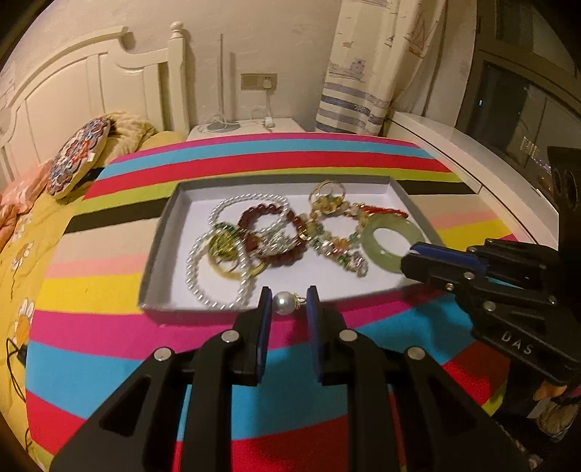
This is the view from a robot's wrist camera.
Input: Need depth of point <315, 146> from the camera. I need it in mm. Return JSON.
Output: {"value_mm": 424}
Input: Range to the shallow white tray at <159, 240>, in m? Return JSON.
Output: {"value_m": 0.187}
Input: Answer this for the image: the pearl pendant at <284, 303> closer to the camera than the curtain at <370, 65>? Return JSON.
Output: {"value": true}
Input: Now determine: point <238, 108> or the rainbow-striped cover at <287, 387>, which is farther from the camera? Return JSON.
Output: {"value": "point <238, 108>"}
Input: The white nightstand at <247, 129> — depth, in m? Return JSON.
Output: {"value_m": 0.878}
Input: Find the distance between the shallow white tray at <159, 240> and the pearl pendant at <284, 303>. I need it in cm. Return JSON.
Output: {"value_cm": 14.1}
